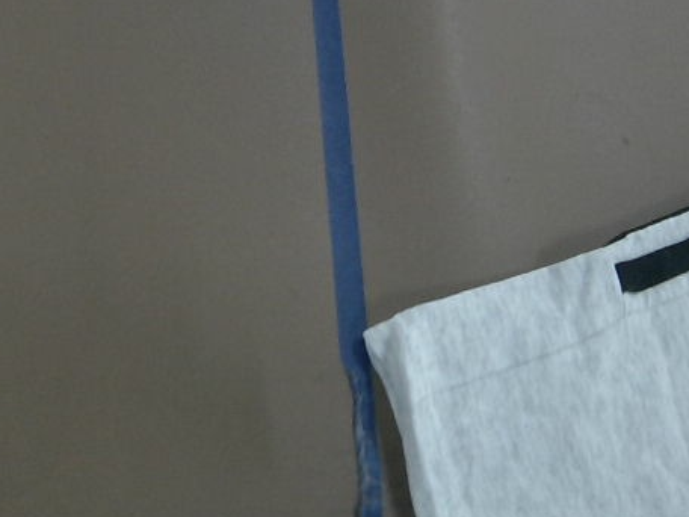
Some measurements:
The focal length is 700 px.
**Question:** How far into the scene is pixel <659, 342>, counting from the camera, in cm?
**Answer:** 26.3

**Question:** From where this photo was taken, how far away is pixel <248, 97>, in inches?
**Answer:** 9.6

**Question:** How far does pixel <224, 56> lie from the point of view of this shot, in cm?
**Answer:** 24.5

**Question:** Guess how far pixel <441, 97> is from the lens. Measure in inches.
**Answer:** 10.5

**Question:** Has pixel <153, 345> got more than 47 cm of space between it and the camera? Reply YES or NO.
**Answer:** NO.

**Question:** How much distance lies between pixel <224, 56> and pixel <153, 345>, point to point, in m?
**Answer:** 0.104

